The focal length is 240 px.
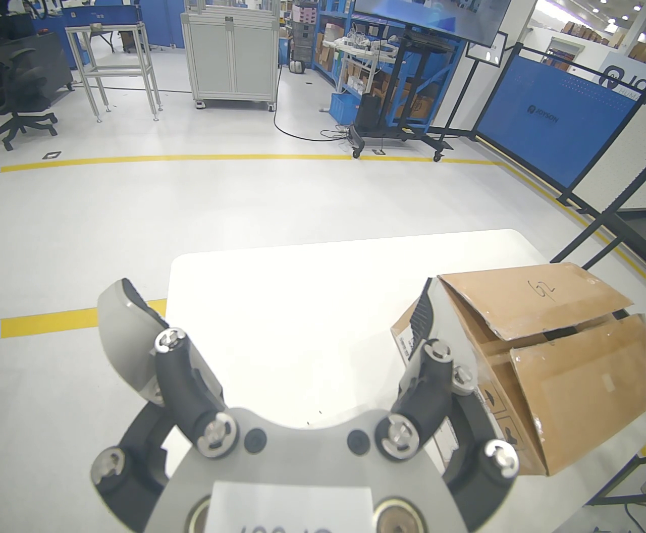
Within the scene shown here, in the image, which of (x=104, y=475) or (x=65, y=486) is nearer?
(x=104, y=475)

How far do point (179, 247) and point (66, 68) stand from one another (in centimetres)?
287.1

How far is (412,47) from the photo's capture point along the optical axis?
2.04 m

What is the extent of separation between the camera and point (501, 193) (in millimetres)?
2305

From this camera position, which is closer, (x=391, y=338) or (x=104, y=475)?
(x=104, y=475)

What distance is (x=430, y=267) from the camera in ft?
1.89

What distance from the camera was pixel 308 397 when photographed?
0.36 m

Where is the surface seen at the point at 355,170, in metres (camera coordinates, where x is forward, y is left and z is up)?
(2.187, -0.422, 0.915)

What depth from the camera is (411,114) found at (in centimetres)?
291.1

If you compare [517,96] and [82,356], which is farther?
[517,96]

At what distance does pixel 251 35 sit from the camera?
2.38 metres

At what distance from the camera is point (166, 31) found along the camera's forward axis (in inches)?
162.90

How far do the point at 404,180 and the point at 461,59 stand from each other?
1.82 metres

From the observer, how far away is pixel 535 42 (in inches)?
96.52

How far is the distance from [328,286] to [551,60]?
3905mm

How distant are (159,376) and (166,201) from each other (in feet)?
5.92

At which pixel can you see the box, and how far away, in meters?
(550, 364), 0.244 meters

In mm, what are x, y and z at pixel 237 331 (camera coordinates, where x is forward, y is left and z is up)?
(408, 121, -104)
